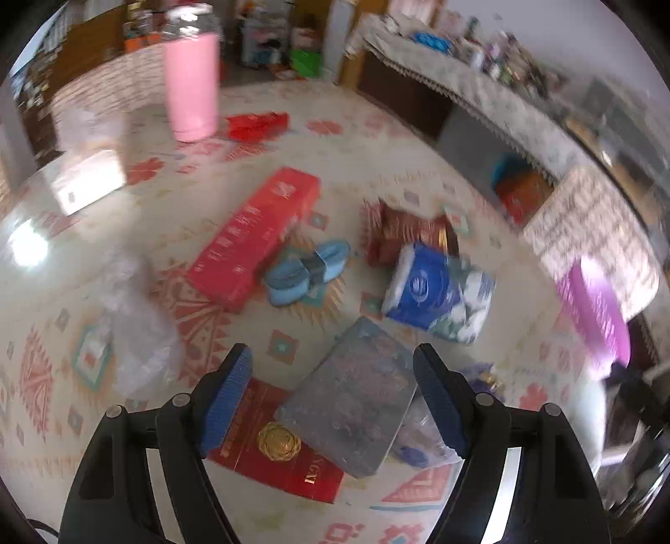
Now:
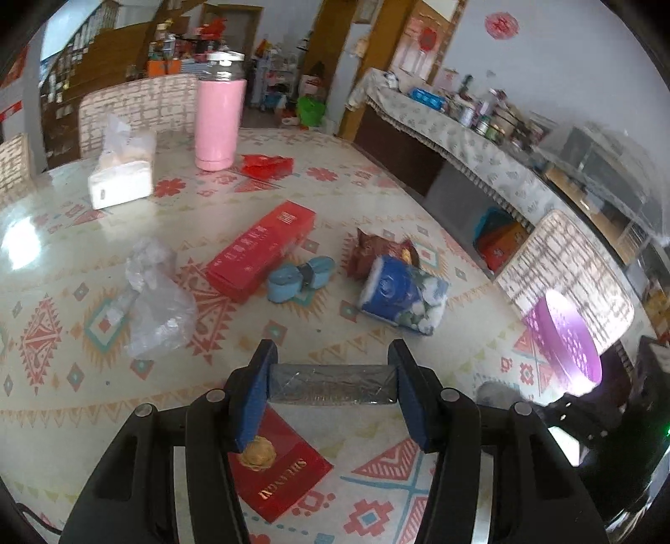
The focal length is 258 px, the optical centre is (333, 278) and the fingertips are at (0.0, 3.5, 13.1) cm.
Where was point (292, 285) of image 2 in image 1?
[296, 286]
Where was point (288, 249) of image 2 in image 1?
[289, 231]
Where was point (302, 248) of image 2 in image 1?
[307, 226]
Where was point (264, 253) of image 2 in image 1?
[258, 244]
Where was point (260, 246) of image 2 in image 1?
[253, 235]
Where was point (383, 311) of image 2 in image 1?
[414, 318]
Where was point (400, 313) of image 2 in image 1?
[436, 320]
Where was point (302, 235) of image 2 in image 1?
[306, 210]
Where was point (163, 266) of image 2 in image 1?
[136, 280]
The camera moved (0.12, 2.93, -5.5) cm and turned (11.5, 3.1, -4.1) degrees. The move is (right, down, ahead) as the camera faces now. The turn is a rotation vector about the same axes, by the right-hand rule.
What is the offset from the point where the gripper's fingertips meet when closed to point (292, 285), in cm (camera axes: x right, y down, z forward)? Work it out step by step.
Same point in image 1: (296, 286)
Lens distortion: small
Without the rotation = (296, 286) rotated by (-11.5, -3.1, 4.1) degrees = (278, 336)
Disparity in y = 336 − 285 = 51 px
Pixels from centre = 336 − 278 = 58 px
Depth = (focal length × move down − pixels from centre × move ahead) ÷ disparity = (258 × 2.93 − 58 × (-5.5)) ÷ 51 = (755.94 − (-319)) ÷ 51 = 1074.94 ÷ 51 = 21.1 cm
Right of the camera = (x − centre x) × depth ÷ focal length = (292 − 333) × 21.1 ÷ 258 = -3.4 cm
Down from the camera = (y − centre y) × depth ÷ focal length = (285 − 278) × 21.1 ÷ 258 = 0.6 cm
From the fingertips = (right, down, depth) − fingertips = (-3.4, 0.6, 21.1) − (0.0, 3.5, 13.1) = (-3.4, -2.9, 8.0) cm
If I closed now, would that point be between the fingertips? no
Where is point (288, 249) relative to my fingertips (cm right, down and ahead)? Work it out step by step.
Same point in image 1: (289, 231)
Lens distortion: small
Without the rotation = (289, 231) rotated by (-11.5, -3.1, 4.1) degrees = (277, 280)
Disparity in y = 280 − 249 = 31 px
Pixels from centre = 280 − 278 = 2 px
Depth = (focal length × move down − pixels from centre × move ahead) ÷ disparity = (258 × 2.93 − 2 × (-5.5)) ÷ 31 = (755.94 − (-11)) ÷ 31 = 766.94 ÷ 31 = 24.7 cm
Right of the camera = (x − centre x) × depth ÷ focal length = (288 − 333) × 24.7 ÷ 258 = -4.3 cm
Down from the camera = (y − centre y) × depth ÷ focal length = (249 − 278) × 24.7 ÷ 258 = -2.8 cm
From the fingertips = (right, down, depth) − fingertips = (-4.3, -2.8, 24.7) − (0.0, 3.5, 13.1) = (-4.3, -6.3, 11.6) cm
If I closed now, would that point be between the fingertips? no
